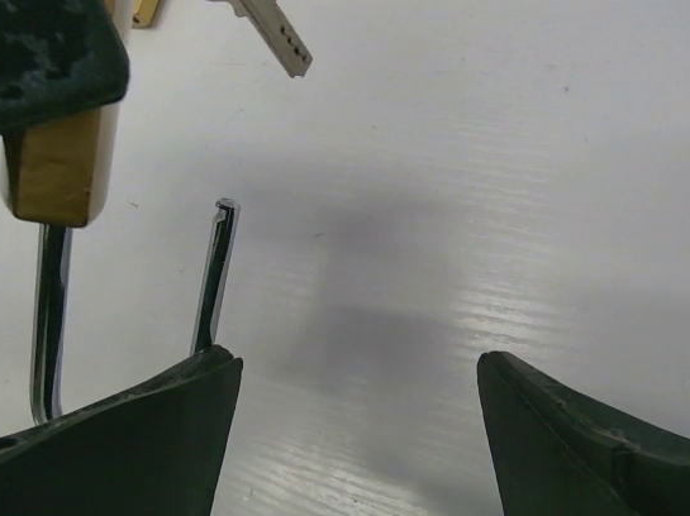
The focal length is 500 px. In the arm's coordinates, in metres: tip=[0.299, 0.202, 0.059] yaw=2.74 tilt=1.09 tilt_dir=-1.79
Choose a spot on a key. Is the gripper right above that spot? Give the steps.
Key: pixel (289, 51)
Going straight down, the gripper lands at: (402, 373)
Error right in the image: about 0.008 m (measured parallel to the ground, though from here the point appears left of the landing spot)
Error up in the image: about 0.058 m
Image right, in the arm's axes = (cos(yaw), sin(yaw)) = (cos(2.74), sin(2.74)) = (-0.920, 0.391)
Image up, in the arm's axes = (-sin(yaw), cos(yaw)) = (-0.391, -0.920)
Move = error right * image right + error up * image up = 0.008 * (-0.920, 0.391) + 0.058 * (-0.391, -0.920) = (-0.030, -0.050) m
Target = tip + move = (0.299, 0.202) + (-0.030, -0.050) = (0.269, 0.152) m
Length of the move = sqrt((-0.030)^2 + (-0.050)^2) = 0.058 m
Lined up (within 0.02 m)? 0.058 >= 0.02, so no
